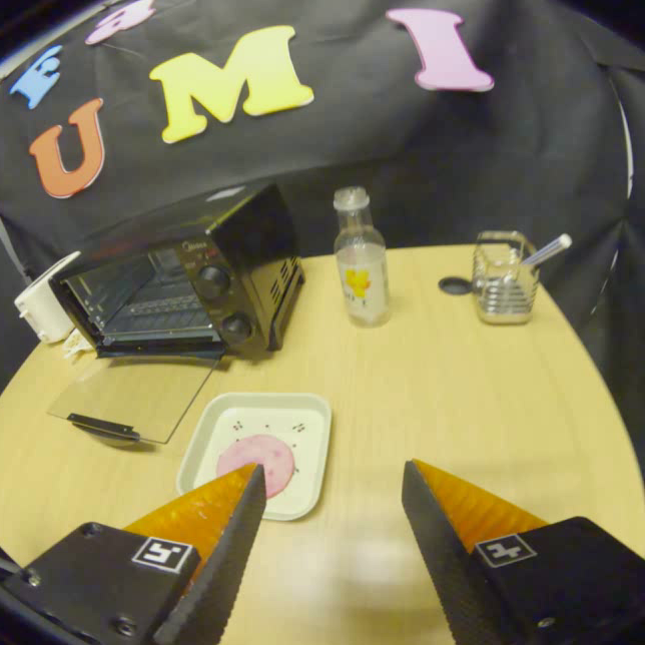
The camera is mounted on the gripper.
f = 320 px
**Ignore everything else; how wide is the bottle at (358, 244)?
(a) 5.1 inches
(b) 2.3 inches**
b

**For this image, determine the depth of the white dish at (241, 415).
(a) 98.2 inches
(b) 13.6 inches
(c) 50.8 inches
(d) 26.2 inches**
b

